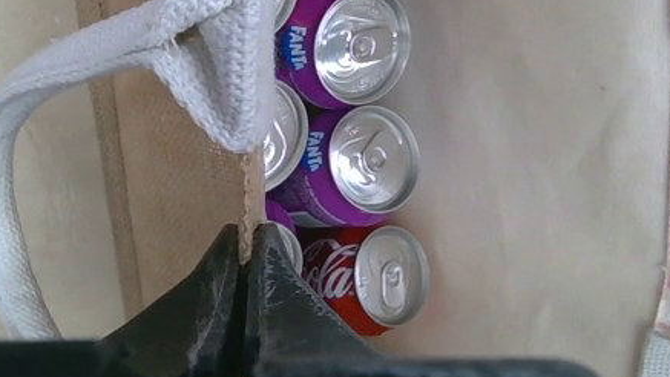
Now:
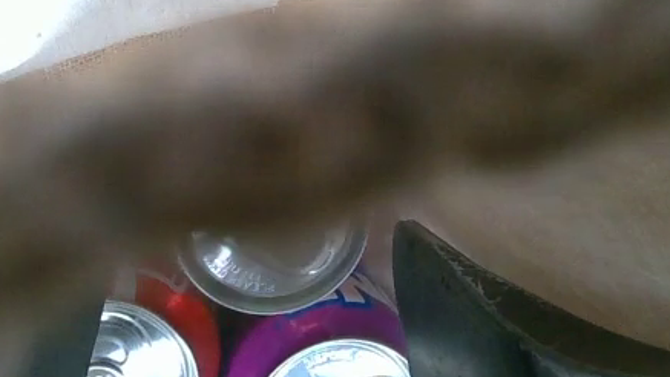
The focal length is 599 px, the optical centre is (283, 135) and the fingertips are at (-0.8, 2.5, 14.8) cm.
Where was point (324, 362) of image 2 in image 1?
[364, 3]
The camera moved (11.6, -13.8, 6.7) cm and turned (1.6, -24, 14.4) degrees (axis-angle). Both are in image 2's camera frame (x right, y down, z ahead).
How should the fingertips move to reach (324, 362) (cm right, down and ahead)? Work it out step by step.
Same point in image 1: (364, 3)
Lens distortion: small
Without the rotation = (364, 3) rotated by (-1.6, 24, -14.4) degrees = (606, -51)
Shift in y = -51 - 362 = -413 px
Pixels from centre = -51 - 135 = -186 px
Depth = (focal length * move down - pixels from centre * move ahead) / shift = (599 * (-13.8) - (-186) * 6.7) / (-413) = (-8266.2 - (-1246.2)) / (-413) = -7020 / (-413) = 17.0 cm
Right of the camera = (x - centre x) * depth / focal length = (324 - 283) * 17.0 / 599 = 1.2 cm
Down from the camera = (y - centre y) * depth / focal length = (362 - 135) * 17.0 / 599 = 6.4 cm
Offset = (right, down, depth) - fingertips = (1.2, 6.4, 17.0) - (-0.8, 2.5, 14.8) = (2.0, 3.9, 2.2) cm
Would the fingertips close on that exact spot? no
